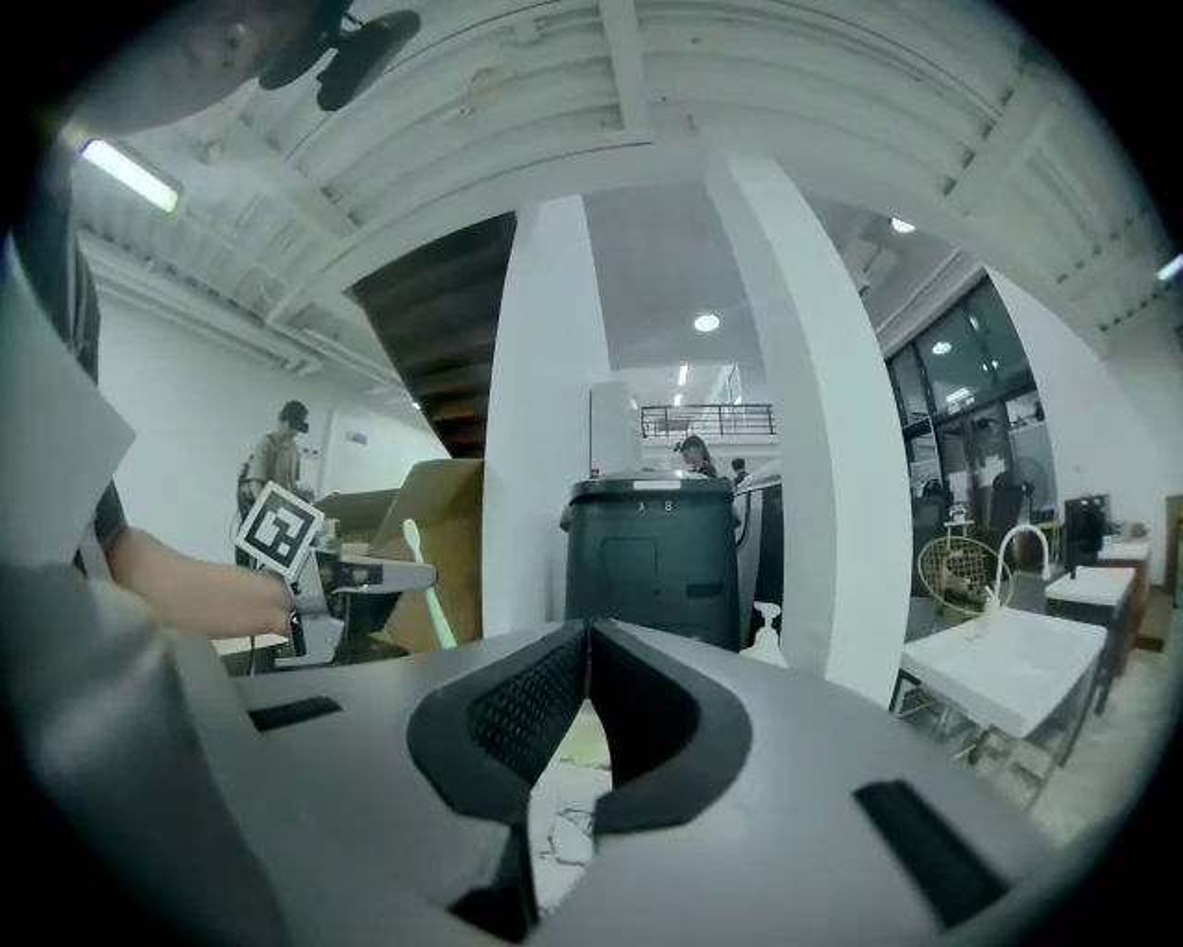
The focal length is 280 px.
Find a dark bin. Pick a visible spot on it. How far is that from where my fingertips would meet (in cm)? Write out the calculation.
Where the fingertips would meet: at (577, 609), depth ≈ 10.7 cm
Dark bin: at (664, 553), depth ≈ 78.1 cm
Forward = object depth − fingertip depth = 78.1 − 10.7 = 67.4 cm
Right of the fingertips ≈ 21.1 cm
Down from the fingertips ≈ 16.5 cm
Total distance = √(forward² + right² + down²) = √(67.4² + 21.1² + 16.5²) = 72.5 cm
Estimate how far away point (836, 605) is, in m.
0.404
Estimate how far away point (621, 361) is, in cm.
609.5
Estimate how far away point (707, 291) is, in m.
4.234
